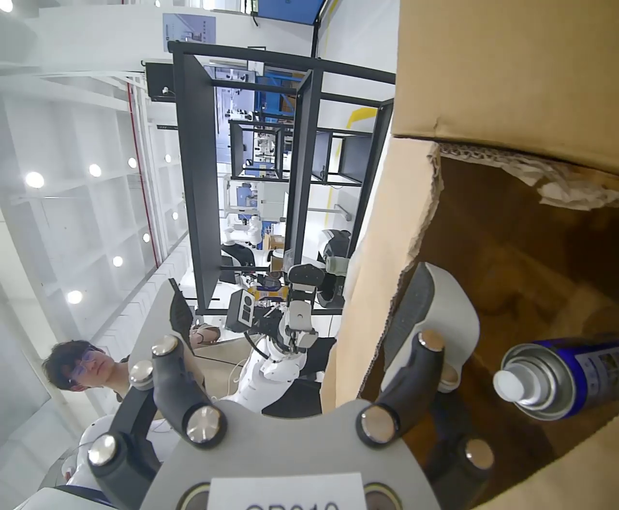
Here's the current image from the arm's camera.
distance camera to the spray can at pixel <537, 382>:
11 cm
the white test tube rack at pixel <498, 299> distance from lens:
not in the image
